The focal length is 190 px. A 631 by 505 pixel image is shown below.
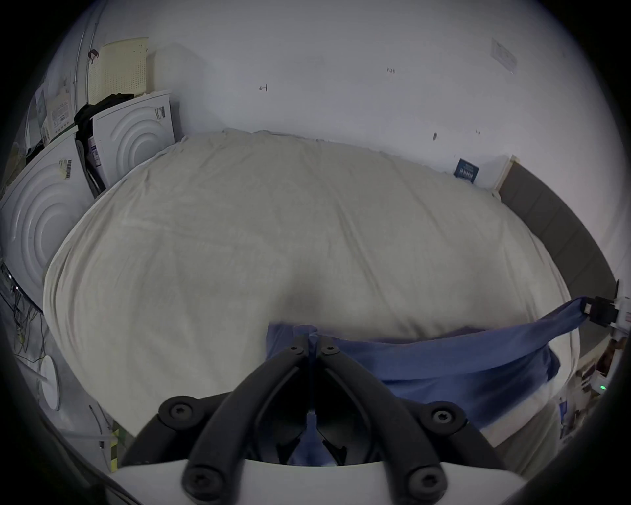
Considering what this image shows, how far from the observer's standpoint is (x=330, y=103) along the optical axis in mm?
775

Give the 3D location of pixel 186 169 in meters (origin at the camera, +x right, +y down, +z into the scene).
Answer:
(-0.413, -0.268, 0.466)

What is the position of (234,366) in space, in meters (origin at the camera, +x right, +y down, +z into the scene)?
(-0.091, 0.127, 0.173)

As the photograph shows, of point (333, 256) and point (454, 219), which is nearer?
point (333, 256)

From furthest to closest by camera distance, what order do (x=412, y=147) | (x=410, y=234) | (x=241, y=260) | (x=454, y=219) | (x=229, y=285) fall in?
(x=412, y=147)
(x=454, y=219)
(x=410, y=234)
(x=241, y=260)
(x=229, y=285)

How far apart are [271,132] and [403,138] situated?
71.5cm

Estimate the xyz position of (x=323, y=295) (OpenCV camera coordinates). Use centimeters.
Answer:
(1.0, 5.6, 25.0)

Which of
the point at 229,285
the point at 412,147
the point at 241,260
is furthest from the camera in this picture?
the point at 412,147

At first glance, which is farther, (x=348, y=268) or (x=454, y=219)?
(x=454, y=219)

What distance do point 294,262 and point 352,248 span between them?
103 millimetres

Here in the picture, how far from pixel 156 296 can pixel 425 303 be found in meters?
0.41

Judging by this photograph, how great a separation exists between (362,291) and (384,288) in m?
0.04

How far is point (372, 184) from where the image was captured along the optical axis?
0.50 meters

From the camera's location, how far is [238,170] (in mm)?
467

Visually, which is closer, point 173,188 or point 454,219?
point 173,188

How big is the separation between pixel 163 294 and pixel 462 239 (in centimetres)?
63.6

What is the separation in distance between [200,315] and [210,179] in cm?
37.9

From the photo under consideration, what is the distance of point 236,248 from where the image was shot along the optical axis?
285 mm

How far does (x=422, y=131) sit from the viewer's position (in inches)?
31.01

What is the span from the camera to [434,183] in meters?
0.64

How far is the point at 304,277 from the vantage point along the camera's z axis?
0.27 metres

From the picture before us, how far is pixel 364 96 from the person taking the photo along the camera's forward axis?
72.1cm

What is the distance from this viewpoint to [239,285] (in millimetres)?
243
